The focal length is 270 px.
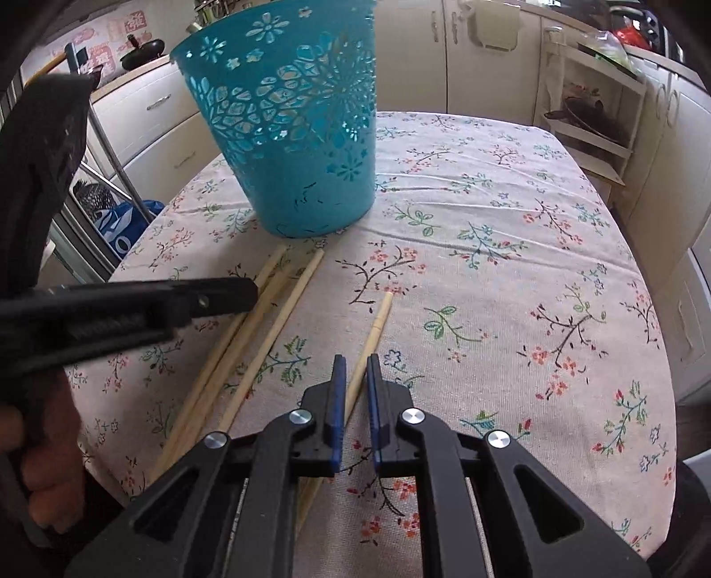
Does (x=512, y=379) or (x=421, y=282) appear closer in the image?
(x=512, y=379)

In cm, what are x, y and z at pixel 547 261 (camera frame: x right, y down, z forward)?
(12.8, -2.5, 15.2)

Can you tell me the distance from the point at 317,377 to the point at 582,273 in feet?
0.602

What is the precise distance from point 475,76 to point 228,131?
3.572ft

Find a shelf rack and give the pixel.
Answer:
(593,138)

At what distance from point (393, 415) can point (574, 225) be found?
21.1 cm

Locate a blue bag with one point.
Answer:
[125, 222]

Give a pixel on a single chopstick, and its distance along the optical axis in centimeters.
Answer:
(378, 325), 14.3 centimeters

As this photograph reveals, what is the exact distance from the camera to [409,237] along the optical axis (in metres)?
0.180

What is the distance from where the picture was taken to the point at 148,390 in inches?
5.11

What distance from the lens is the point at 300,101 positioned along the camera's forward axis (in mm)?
110

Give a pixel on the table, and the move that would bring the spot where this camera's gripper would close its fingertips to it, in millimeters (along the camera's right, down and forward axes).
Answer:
(511, 222), offset (114, -93, 47)

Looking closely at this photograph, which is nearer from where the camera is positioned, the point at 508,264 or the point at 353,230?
the point at 508,264

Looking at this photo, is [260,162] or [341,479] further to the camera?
[260,162]

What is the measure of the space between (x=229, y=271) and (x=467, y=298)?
16.1 cm

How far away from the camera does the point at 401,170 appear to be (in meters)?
0.233

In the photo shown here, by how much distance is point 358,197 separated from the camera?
0.184 meters

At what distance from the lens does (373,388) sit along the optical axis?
0.321 feet

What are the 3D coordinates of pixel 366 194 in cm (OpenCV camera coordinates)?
(0.6, -7.5, 18.9)

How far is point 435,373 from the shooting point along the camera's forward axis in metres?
0.123

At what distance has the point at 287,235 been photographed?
0.194 metres
